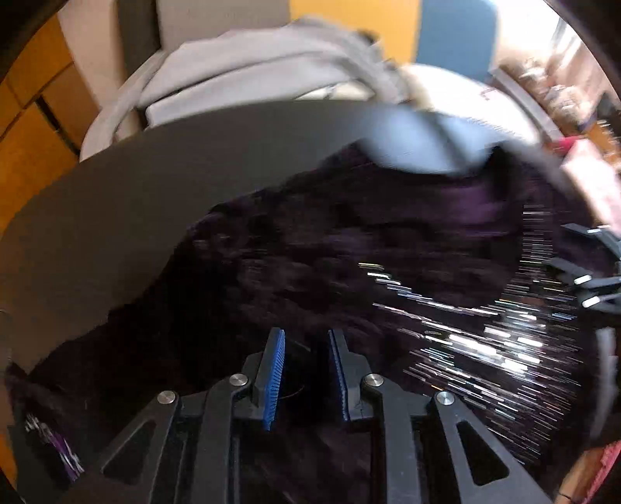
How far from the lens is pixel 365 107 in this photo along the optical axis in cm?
21.0

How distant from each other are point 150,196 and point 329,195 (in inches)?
5.91

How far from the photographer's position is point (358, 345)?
12.3 centimetres

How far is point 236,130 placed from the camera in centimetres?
19.2

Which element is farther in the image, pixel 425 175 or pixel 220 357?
pixel 425 175

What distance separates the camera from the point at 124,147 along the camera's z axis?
7.65 inches

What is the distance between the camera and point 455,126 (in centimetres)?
21.3

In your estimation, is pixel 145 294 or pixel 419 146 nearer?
pixel 145 294

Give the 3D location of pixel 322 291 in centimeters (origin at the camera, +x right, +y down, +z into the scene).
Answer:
(1.0, 1.3, 13.6)

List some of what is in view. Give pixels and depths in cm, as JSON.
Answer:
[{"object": "dark tabletop", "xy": [155, 186], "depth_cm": 17.0}]

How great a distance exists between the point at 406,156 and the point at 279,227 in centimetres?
13.4

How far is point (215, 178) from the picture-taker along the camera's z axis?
171 mm

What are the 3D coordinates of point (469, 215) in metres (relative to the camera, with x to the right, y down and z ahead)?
(0.133, -0.043, 0.158)

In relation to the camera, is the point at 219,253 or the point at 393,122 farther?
the point at 393,122

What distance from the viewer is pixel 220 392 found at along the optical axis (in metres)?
0.068

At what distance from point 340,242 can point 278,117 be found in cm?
14.9

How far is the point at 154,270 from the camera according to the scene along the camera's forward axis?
144 mm

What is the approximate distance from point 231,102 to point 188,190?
0.280 m
